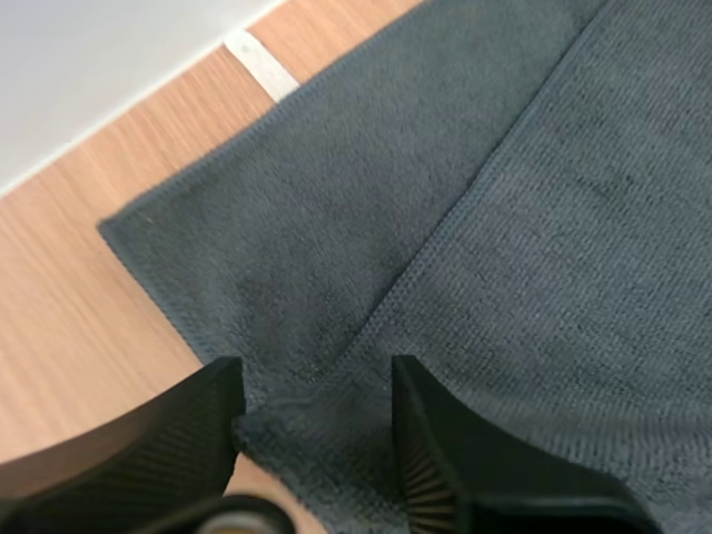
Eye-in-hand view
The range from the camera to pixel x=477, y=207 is six inches.
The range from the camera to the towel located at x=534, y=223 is six inches.
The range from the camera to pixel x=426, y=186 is six inches.
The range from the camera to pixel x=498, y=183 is six inches.
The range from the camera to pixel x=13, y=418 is five inches.
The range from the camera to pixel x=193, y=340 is six inches.
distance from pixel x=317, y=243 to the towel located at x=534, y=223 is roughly three inches
